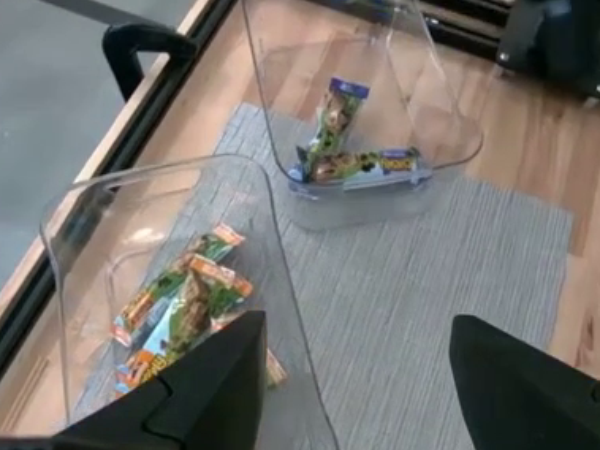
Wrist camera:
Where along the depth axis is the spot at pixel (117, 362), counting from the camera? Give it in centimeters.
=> The depth is 43.9 centimeters.
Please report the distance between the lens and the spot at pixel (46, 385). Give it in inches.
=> Somewhere near 17.0 inches.
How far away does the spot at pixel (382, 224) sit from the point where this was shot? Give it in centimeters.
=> Its depth is about 49.8 centimeters.
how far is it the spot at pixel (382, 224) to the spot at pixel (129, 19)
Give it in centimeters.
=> 175.6 centimeters or so.
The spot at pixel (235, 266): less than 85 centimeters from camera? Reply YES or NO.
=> YES
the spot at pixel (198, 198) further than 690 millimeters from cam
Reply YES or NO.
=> NO
